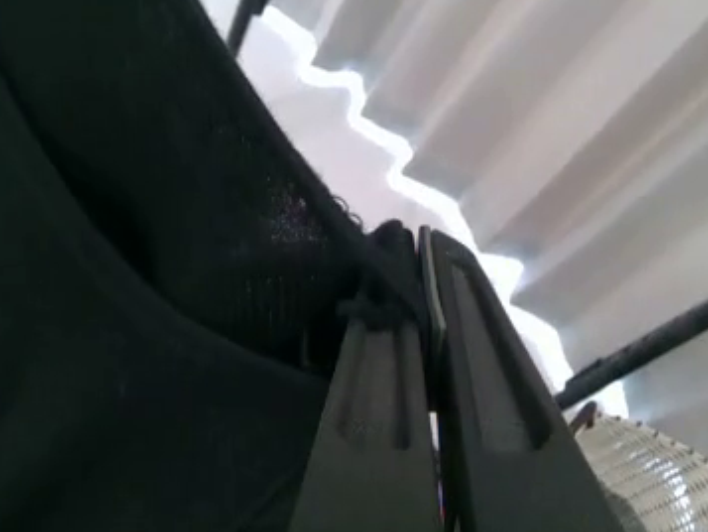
1. So how far away from us is the spot at (296, 102) in this picture? (in m) Format: JSON
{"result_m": 1.58}
2. Tell me the distance from the viewpoint to the spot at (373, 70). (in m) Format: JSON
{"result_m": 1.57}
3. What's the front-to-back distance from the spot at (705, 517) to the spot at (478, 157), relative to the camera? (in m) Format: JSON
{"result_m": 0.55}
4. distance camera the spot at (679, 62)
(in m) Format: JSON
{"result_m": 1.09}
5. What's the range from the camera to the spot at (276, 18)? (in m) Format: JSON
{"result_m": 1.67}
6. How far is the spot at (407, 207) from me, looking through this camera? (in m) Format: JSON
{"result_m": 1.54}
